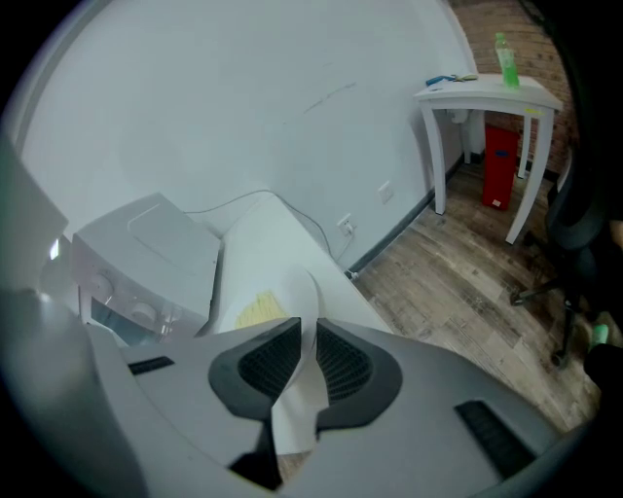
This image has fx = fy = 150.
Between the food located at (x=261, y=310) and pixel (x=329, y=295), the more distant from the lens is the food located at (x=261, y=310).
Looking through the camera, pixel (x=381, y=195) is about 71.4 cm away.
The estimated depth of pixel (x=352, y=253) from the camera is 85.5 cm.
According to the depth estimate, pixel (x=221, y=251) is 40.6 cm from the camera.
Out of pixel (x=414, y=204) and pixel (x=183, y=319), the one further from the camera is pixel (x=414, y=204).
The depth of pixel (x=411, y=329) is 61.3 cm.
